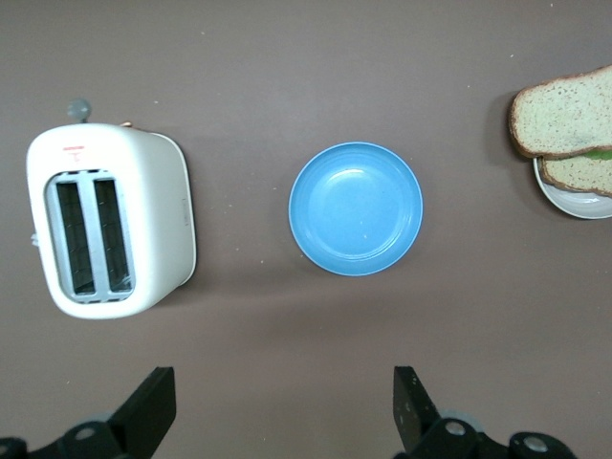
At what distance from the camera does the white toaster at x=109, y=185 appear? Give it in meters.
0.42 m
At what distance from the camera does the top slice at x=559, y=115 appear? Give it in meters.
0.51 m
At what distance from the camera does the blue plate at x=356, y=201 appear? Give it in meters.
0.56 m
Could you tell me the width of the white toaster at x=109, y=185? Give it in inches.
7 in
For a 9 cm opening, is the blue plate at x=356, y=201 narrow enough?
No
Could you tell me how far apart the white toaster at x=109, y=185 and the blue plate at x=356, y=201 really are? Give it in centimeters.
33 cm
